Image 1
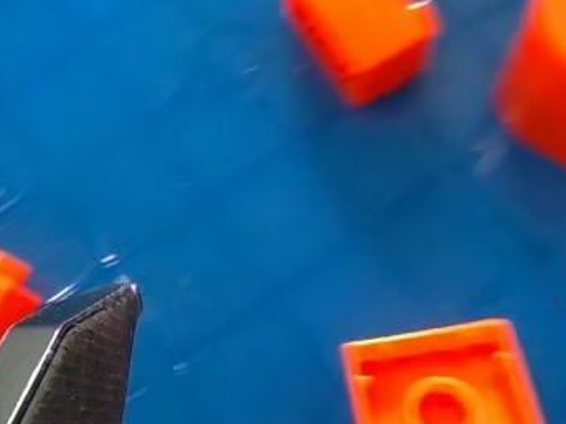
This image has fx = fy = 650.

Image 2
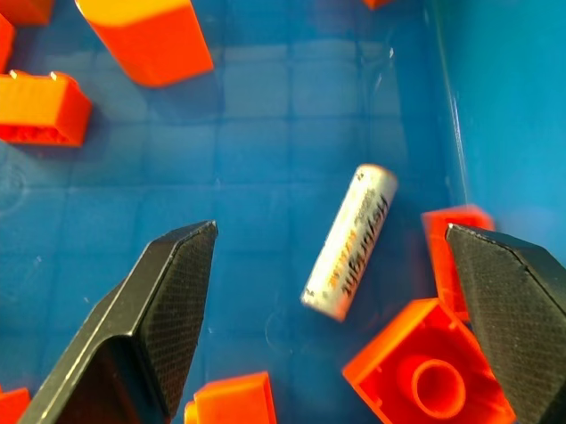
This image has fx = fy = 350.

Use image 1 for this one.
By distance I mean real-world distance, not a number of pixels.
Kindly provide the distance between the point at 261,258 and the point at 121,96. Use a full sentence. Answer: Going straight from the point at 261,258 to the point at 121,96 covers 56 millimetres.
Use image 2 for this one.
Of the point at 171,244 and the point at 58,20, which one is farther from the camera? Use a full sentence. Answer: Comparing how far the point at 58,20 and the point at 171,244 are from the camera, the farther is the point at 58,20.
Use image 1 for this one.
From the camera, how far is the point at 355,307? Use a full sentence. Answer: Seen from the camera, the point at 355,307 lies at a depth of 145 millimetres.
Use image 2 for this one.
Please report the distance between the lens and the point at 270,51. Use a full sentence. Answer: Measured from the camera, the point at 270,51 is 183 millimetres away.
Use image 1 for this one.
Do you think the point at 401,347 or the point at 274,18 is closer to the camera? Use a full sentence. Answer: The point at 401,347 and the point at 274,18 differ in depth, and the closer of them is the point at 401,347.
